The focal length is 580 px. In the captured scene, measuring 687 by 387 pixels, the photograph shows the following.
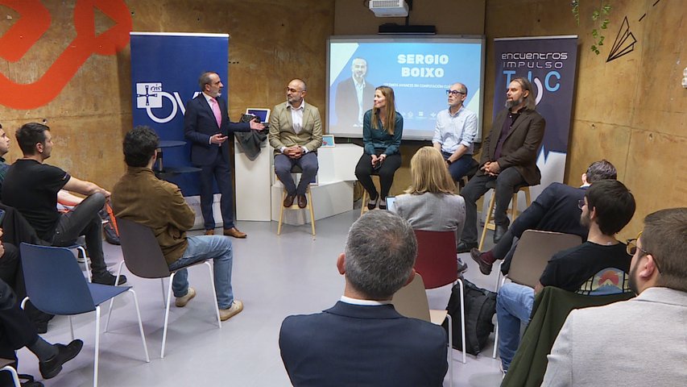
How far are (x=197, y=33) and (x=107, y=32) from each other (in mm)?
926

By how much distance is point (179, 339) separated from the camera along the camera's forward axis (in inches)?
141

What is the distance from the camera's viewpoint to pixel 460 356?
3393 millimetres

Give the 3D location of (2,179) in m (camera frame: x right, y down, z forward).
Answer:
(-2.28, -0.09, 3.86)

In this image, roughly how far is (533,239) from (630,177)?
1930 millimetres

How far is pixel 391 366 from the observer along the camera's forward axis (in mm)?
1415

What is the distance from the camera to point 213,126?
5.50 metres

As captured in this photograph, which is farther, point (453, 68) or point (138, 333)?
point (453, 68)

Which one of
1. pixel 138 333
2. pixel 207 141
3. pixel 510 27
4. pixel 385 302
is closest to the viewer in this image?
pixel 385 302

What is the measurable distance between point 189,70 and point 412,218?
319 cm

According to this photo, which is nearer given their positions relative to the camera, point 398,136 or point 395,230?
point 395,230

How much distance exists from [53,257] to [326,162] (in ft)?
13.0

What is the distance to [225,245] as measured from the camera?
12.4ft

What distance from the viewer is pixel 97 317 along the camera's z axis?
287 centimetres

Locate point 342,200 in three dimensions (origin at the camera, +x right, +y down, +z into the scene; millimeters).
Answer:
(-9, 79, 6645)

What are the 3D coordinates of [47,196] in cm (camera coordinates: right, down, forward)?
(-189, 2, 367)

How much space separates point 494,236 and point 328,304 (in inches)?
76.1

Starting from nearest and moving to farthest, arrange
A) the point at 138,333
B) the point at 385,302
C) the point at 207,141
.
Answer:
the point at 385,302 → the point at 138,333 → the point at 207,141

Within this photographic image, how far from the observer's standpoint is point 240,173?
20.1ft

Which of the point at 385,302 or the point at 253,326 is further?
the point at 253,326

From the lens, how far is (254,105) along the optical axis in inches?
269

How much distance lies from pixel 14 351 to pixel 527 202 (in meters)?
4.37

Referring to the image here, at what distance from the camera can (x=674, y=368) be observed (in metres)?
1.31
